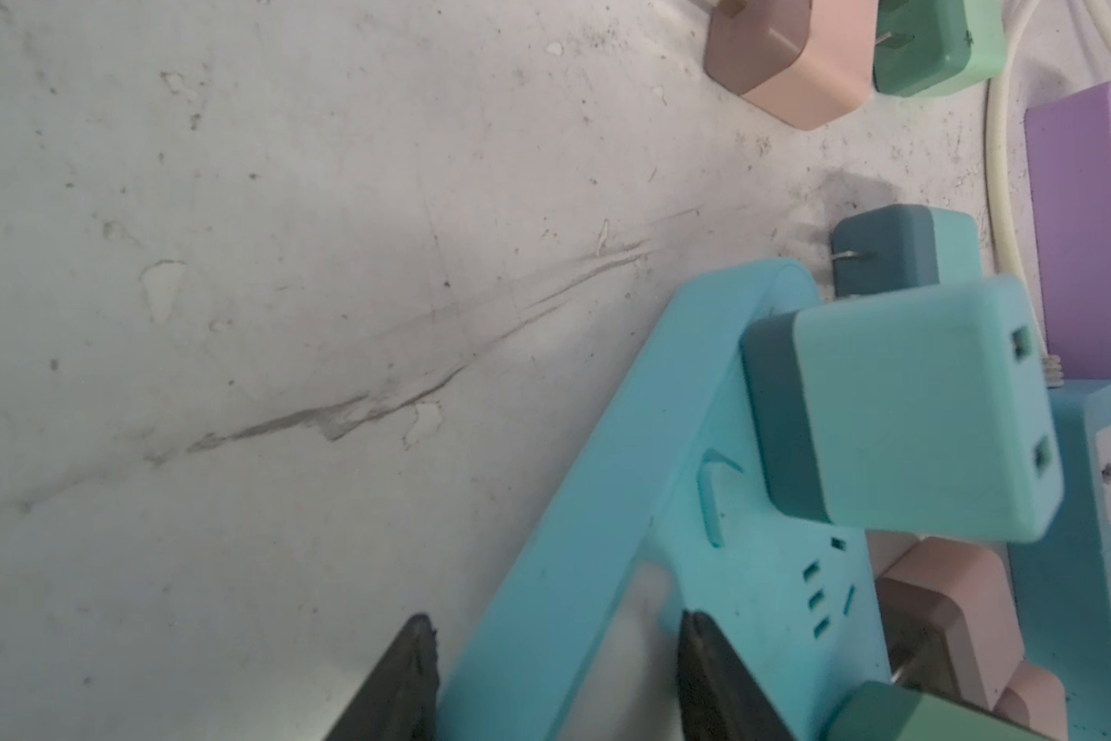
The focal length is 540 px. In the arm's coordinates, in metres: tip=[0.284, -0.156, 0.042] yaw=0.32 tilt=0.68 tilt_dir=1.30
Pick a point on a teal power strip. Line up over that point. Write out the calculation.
Teal power strip: pixel (1087, 574)
Spot straight below the gripper: (560, 653)
Offset right in the image ≈ 0.237 m
Offset up in the image ≈ -0.024 m, ignoring height (the point only appears above the landing spot because of the viewpoint)
Image right, in the arm's axes = (cos(yaw), sin(yaw)) = (cos(0.32), sin(0.32)) = (0.949, 0.315)
Image up, in the arm's axes = (-sin(yaw), cos(yaw)) = (-0.315, 0.949)
Move = offset right * image right + offset up * image up = 0.237 * (0.949, 0.315) + (-0.024) * (-0.315, 0.949) = (0.232, 0.052) m
Target = tip + move = (0.284, -0.156) + (0.232, 0.052) = (0.516, -0.104) m
Distance to move = sqrt(0.232^2 + 0.052^2) = 0.238 m
Lined up to begin with (within 0.02 m)? 0.238 >= 0.02, so no
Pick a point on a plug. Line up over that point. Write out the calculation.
Plug: pixel (792, 1)
Spot straight below the gripper: (560, 653)
Offset right in the image ≈ 0.077 m
Offset up in the image ≈ 0.144 m
Image right, in the arm's axes = (cos(yaw), sin(yaw)) = (cos(0.32), sin(0.32)) = (0.949, 0.315)
Image up, in the arm's axes = (-sin(yaw), cos(yaw)) = (-0.315, 0.949)
Move = offset right * image right + offset up * image up = 0.077 * (0.949, 0.315) + 0.144 * (-0.315, 0.949) = (0.028, 0.161) m
Target = tip + move = (0.284, -0.156) + (0.028, 0.161) = (0.312, 0.005) m
Distance to move = sqrt(0.028^2 + 0.161^2) = 0.163 m
Lined up to begin with (within 0.02 m)? 0.163 >= 0.02, so no
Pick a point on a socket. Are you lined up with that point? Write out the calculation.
Socket: pixel (1092, 152)
Spot straight below the gripper: (560, 653)
Offset right in the image ≈ 0.274 m
Offset up in the image ≈ 0.143 m
Image right, in the arm's axes = (cos(yaw), sin(yaw)) = (cos(0.32), sin(0.32)) = (0.949, 0.315)
Image up, in the arm's axes = (-sin(yaw), cos(yaw)) = (-0.315, 0.949)
Move = offset right * image right + offset up * image up = 0.274 * (0.949, 0.315) + 0.143 * (-0.315, 0.949) = (0.215, 0.222) m
Target = tip + move = (0.284, -0.156) + (0.215, 0.222) = (0.499, 0.066) m
Distance to move = sqrt(0.215^2 + 0.222^2) = 0.309 m
Lined up (within 0.02 m)? 0.309 >= 0.02, so no
